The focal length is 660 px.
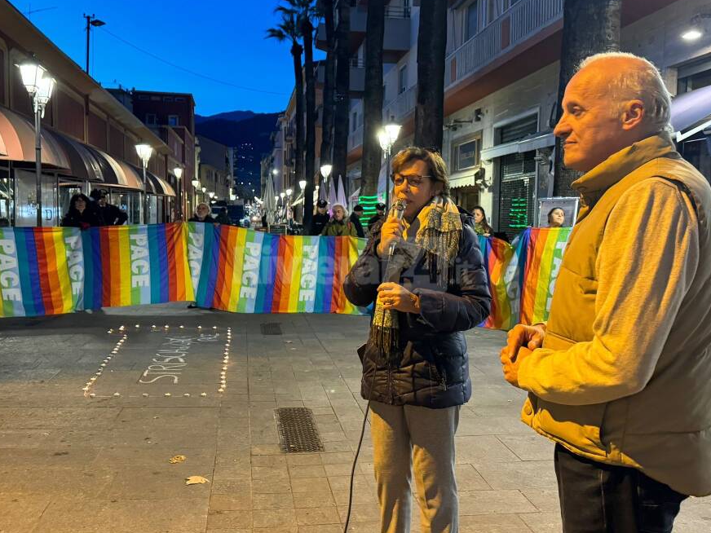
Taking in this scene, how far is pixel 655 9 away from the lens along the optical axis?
11.9 meters

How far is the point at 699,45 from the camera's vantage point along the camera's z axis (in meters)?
10.9

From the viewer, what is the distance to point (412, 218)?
2906mm

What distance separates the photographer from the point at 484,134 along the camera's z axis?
20.5m

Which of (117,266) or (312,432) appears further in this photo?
(117,266)

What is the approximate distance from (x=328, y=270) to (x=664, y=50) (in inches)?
283

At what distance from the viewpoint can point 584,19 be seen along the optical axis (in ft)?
28.2

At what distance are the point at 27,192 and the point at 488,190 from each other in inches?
523

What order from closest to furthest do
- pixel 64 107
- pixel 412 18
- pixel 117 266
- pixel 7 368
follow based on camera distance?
pixel 7 368 < pixel 117 266 < pixel 64 107 < pixel 412 18

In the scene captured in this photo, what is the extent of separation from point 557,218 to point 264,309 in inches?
193

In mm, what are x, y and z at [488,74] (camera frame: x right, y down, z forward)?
(3518, -5067, 17403)

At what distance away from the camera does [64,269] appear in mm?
10197

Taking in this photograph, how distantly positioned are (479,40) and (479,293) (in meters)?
16.6

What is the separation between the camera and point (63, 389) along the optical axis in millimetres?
6351

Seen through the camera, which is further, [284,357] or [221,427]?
[284,357]

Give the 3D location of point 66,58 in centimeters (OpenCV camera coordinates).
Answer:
(-861, -621, 1969)

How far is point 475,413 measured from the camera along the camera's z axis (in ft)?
19.1

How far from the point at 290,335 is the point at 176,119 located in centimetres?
7056

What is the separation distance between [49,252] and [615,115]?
9.89 meters

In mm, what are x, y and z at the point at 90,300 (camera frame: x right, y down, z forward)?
(-4154, 531, 10402)

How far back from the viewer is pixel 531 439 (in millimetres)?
5134

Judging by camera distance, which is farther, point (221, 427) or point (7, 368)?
point (7, 368)

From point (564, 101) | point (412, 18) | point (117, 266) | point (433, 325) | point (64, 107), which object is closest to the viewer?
point (564, 101)
